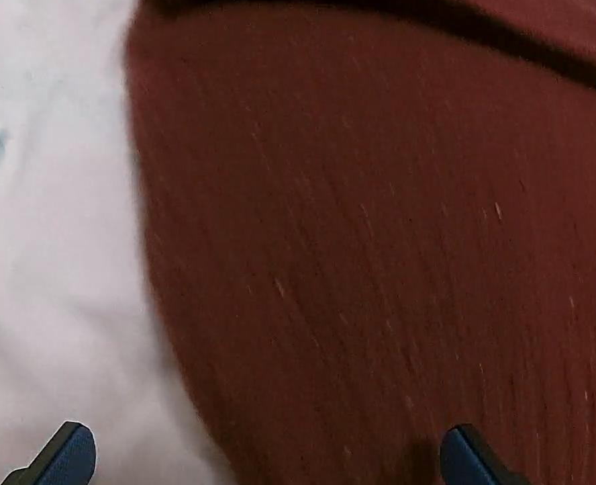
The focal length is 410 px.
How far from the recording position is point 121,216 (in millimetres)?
138

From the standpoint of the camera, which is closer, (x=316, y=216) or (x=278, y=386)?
(x=278, y=386)

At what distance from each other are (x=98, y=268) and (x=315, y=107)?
0.100m

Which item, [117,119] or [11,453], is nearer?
[11,453]

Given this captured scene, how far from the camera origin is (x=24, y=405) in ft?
0.352

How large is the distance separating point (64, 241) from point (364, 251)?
4.22 inches

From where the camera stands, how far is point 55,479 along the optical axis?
0.245 ft

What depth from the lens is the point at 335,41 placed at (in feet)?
0.565

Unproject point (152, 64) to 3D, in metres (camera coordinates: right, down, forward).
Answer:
(-0.061, -0.080, 0.160)

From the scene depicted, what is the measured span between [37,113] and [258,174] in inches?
4.41

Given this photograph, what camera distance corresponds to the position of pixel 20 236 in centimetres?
13.2

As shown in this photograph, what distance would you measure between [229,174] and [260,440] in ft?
0.292

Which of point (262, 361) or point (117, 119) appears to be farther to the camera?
point (117, 119)

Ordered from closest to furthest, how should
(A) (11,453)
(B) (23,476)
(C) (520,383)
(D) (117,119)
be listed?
(B) (23,476) → (A) (11,453) → (C) (520,383) → (D) (117,119)

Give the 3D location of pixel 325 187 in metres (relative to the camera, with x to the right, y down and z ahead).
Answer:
(0.010, -0.020, 0.144)

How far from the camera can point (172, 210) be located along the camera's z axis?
0.138m

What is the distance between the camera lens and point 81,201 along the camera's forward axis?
14.1 centimetres

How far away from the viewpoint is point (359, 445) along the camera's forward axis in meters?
0.112

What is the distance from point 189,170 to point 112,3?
142mm

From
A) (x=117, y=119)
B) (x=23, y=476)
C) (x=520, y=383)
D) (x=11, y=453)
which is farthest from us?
(x=117, y=119)

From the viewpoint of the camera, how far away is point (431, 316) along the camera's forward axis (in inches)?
5.16

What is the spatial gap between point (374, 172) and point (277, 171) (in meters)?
0.036

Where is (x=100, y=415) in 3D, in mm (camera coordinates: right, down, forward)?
(-62, 53, 109)
